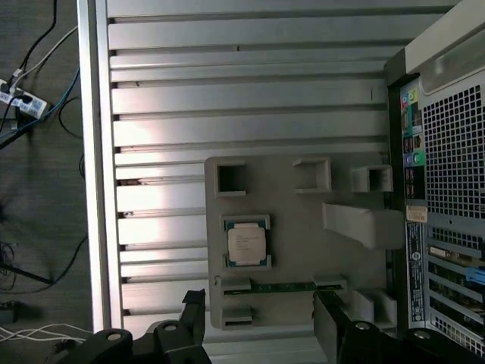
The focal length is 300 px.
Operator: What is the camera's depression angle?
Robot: about 88 deg
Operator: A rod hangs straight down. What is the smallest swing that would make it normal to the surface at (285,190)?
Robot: about 0 deg
